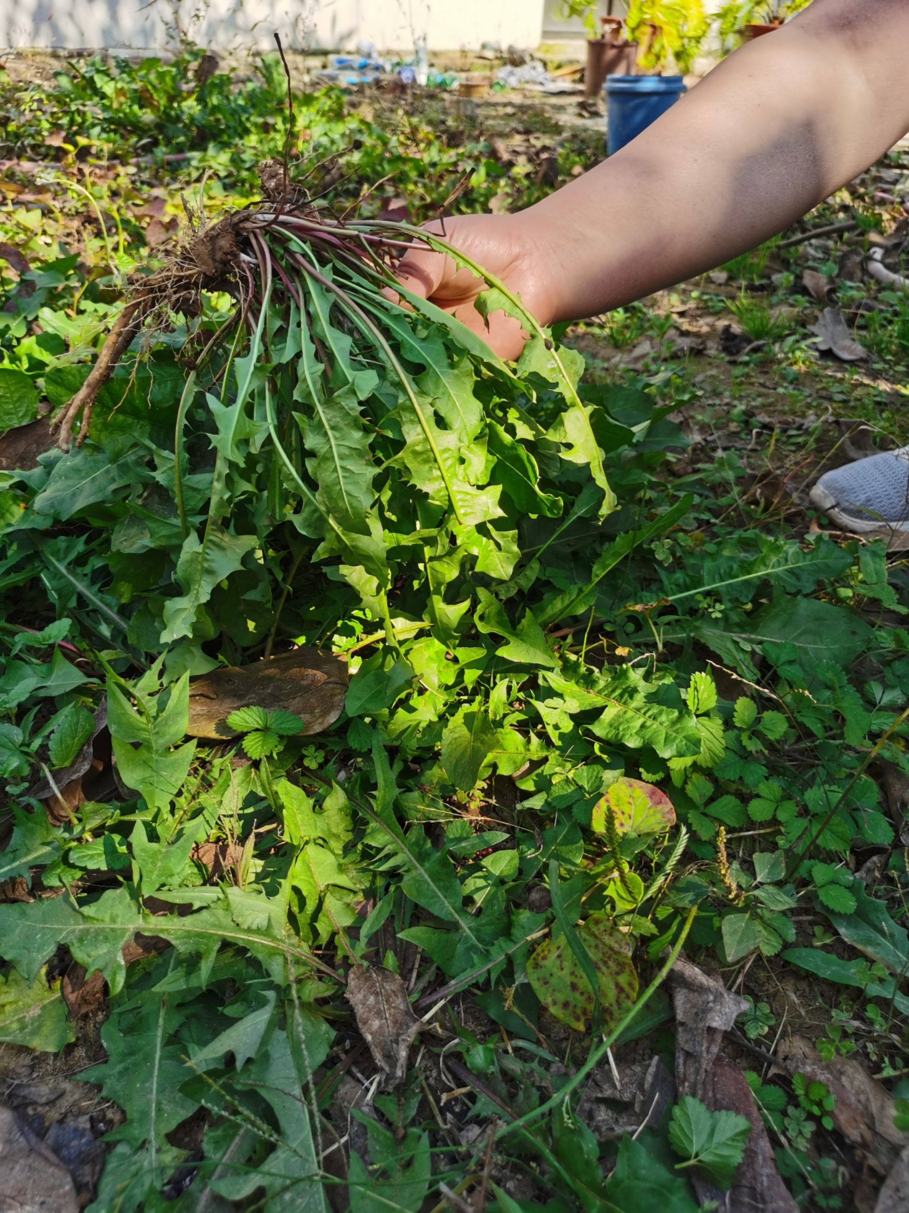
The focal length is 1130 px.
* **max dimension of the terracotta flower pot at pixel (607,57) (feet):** 0.8
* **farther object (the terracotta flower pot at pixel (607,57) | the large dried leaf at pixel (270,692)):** terracotta flower pot
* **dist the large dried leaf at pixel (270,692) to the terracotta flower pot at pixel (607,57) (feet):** 10.2
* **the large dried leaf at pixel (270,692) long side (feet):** 0.5
